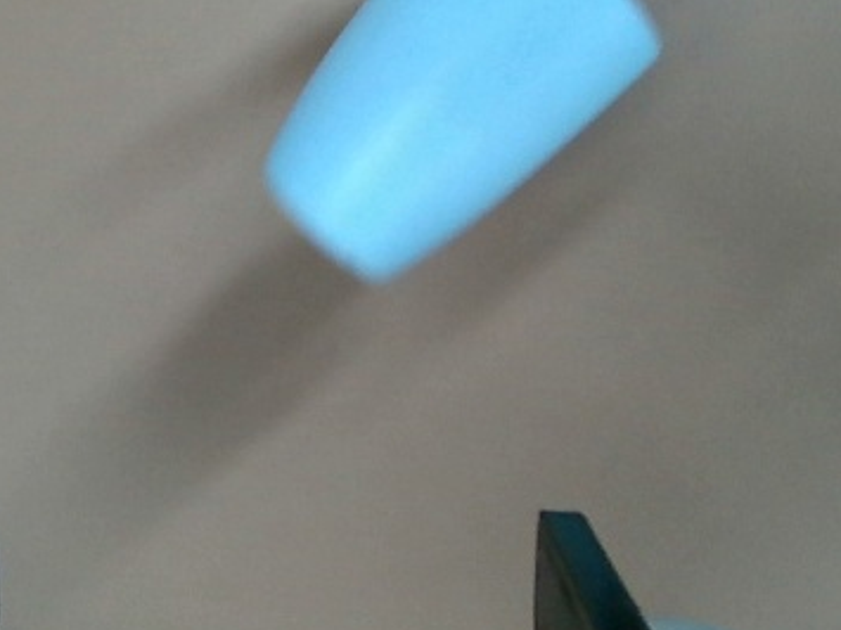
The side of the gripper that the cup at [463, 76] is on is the right.
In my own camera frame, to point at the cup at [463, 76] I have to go up.
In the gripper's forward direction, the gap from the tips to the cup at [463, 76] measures 12.3 cm.
